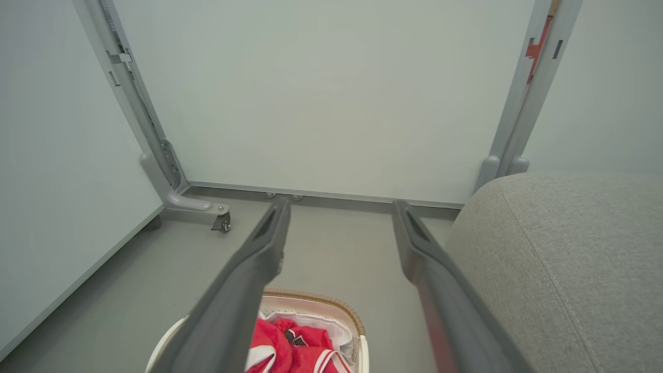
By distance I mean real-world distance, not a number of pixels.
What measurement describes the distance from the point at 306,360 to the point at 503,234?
0.340m

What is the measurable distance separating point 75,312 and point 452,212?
42.92 inches

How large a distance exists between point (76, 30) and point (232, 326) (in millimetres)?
814

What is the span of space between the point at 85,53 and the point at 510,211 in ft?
2.938

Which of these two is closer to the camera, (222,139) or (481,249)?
(481,249)

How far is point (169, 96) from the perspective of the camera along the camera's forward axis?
0.722m

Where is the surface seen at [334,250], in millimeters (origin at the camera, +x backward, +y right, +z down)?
(-732, 5, 129)

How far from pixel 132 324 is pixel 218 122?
573 mm

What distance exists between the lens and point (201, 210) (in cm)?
77.6

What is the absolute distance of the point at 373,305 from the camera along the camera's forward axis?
0.589m

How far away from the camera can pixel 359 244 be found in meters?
0.747

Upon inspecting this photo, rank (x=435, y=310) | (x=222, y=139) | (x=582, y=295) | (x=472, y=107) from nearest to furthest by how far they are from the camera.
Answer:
(x=435, y=310)
(x=582, y=295)
(x=472, y=107)
(x=222, y=139)

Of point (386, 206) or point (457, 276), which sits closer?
point (457, 276)

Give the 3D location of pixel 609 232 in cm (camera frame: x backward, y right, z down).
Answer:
(-25.3, 29.4, 2.9)

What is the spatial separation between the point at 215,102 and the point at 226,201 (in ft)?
1.222

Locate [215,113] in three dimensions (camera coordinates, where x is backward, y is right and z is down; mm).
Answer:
(-724, -342, -269)

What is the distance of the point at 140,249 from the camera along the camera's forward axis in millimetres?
765

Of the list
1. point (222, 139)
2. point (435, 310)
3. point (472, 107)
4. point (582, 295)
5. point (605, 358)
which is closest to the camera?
point (435, 310)

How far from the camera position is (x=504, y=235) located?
1.048 ft

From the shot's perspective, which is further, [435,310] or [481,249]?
[481,249]

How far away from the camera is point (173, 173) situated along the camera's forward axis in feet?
2.839

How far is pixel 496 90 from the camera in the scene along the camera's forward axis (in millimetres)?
550

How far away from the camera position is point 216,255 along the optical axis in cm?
73.9
